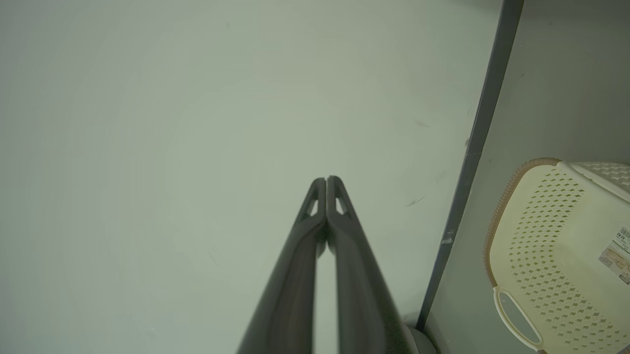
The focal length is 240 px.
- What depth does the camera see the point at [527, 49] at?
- 17.8 in.
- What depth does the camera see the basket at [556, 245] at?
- 16.9 in.
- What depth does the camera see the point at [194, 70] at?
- 17.7 in.
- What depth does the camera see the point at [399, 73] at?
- 20.5 in.
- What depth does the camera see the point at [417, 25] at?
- 18.6 in.
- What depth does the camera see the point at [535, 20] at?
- 16.7 in.
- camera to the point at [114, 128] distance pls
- 18.0 in.
